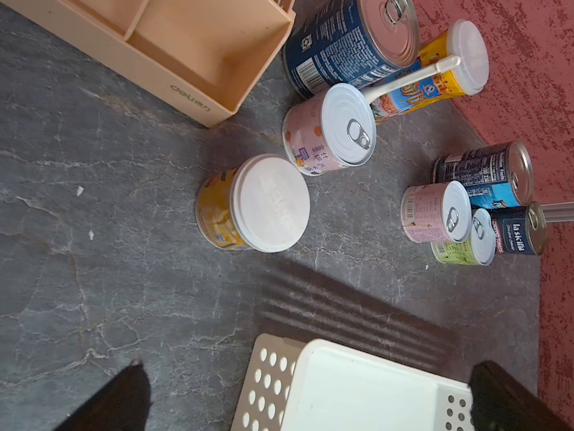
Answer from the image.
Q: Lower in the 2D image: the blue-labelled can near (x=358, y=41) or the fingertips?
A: the fingertips
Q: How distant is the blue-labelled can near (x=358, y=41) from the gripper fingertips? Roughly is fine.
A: 258 mm
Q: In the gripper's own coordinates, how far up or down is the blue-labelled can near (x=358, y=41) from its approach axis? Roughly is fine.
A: up by 64 mm
